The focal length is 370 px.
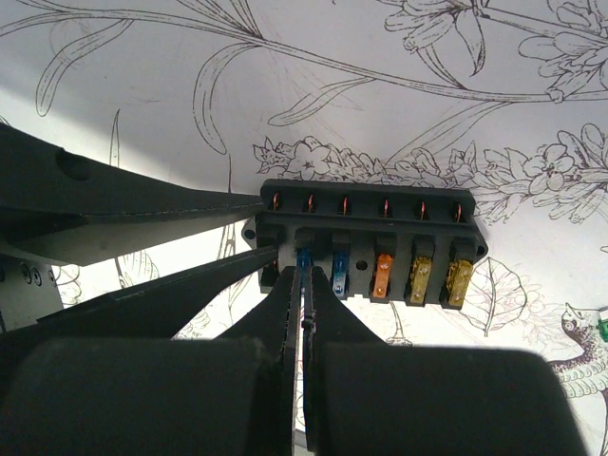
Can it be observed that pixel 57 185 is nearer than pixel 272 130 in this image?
Yes

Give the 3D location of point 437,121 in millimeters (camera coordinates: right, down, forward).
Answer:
(53, -45, 152)

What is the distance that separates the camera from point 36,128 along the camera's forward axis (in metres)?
0.175

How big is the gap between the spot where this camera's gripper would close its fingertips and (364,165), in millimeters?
58

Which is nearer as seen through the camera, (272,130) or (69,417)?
(69,417)

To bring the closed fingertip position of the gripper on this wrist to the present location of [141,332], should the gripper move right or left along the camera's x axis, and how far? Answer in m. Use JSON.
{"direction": "left", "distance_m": 0.036}

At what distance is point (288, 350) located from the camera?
0.071 meters

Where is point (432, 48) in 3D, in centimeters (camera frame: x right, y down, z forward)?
(4.8, -6.9, 14.0)

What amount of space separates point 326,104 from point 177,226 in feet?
0.261

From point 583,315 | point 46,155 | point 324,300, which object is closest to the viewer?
point 46,155

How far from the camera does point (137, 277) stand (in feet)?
0.696

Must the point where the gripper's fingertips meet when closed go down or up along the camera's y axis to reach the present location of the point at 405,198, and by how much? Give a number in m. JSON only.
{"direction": "up", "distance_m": 0.032}

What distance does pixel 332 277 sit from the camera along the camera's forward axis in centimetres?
16.3

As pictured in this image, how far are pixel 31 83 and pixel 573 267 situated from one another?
0.264 meters

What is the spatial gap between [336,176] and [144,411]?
0.146 meters

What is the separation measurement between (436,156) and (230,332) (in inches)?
4.67

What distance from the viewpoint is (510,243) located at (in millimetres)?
174

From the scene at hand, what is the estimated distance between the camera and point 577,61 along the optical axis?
13.6 cm

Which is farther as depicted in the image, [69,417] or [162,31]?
[162,31]

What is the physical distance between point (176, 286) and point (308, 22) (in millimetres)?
108

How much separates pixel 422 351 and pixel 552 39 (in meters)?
0.151

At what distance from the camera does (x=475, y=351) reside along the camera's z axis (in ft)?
0.112

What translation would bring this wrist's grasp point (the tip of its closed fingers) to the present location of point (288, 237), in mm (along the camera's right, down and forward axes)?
(-2, -15, 11)

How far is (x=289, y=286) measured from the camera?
4.56 inches

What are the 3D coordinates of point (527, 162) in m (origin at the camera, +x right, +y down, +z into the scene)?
(0.093, -0.028, 0.156)

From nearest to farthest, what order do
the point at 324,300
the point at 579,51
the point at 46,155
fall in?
the point at 46,155 → the point at 324,300 → the point at 579,51

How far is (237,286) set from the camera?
0.675ft
